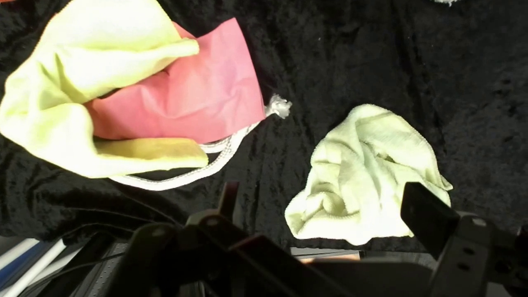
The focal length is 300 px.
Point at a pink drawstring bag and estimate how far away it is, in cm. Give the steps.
Pixel: (185, 99)
Opposite edges: (102, 137), (253, 66)
Apparent span = sqrt((253 - 102)^2 + (137 - 66)^2) = 167 px
Physical span: about 17.5 cm
Distance from the camera = focal length * physical span / apparent span = 300 * 17.5 / 167 = 31.4 cm
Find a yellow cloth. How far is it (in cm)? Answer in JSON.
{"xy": [95, 70], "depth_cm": 27.7}
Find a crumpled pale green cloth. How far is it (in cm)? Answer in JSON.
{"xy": [366, 165], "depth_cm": 31.0}
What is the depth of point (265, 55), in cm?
33.5
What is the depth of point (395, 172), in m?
0.329
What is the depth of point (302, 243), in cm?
44.3
